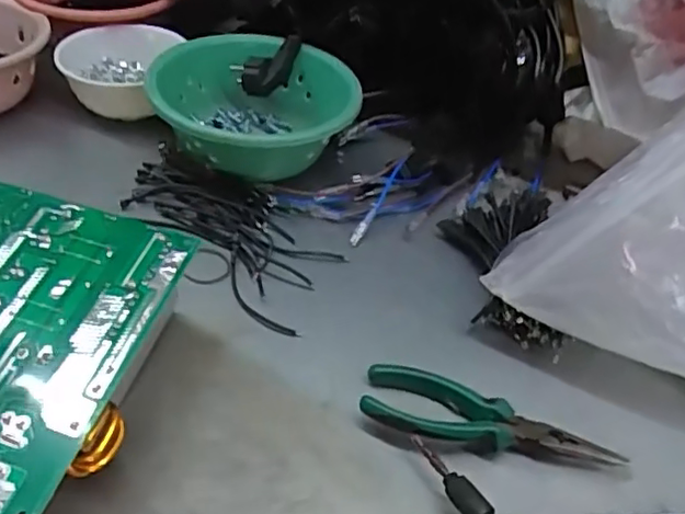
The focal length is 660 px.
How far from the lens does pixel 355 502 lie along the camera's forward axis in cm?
37.4

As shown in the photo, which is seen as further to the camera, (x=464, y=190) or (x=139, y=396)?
(x=464, y=190)

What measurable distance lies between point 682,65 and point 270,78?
385 millimetres

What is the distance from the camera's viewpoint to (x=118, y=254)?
388 mm

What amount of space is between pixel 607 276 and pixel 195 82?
405 millimetres

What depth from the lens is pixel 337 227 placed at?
1.801 feet

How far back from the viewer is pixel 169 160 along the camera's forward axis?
56.5 centimetres

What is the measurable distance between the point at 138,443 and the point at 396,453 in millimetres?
155

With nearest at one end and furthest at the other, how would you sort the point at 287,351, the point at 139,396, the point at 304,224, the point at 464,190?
1. the point at 139,396
2. the point at 287,351
3. the point at 304,224
4. the point at 464,190

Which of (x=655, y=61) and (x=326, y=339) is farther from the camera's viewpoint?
(x=655, y=61)

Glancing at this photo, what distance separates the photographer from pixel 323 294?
498 mm

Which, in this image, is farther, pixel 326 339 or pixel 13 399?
pixel 326 339

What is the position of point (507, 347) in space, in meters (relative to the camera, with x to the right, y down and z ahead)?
(0.115, 0.065, 0.476)

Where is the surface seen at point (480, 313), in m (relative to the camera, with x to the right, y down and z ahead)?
(0.097, 0.041, 0.483)

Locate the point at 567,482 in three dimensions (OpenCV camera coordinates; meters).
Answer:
(0.136, 0.138, 0.413)

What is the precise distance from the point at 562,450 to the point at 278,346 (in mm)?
188

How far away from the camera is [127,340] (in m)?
0.347

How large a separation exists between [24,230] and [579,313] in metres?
0.348

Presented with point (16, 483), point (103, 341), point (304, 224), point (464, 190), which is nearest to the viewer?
point (16, 483)

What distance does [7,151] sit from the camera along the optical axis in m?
0.585

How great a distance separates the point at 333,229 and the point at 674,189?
251 millimetres

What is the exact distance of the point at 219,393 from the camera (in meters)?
0.408

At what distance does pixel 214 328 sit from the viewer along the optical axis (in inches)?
17.79
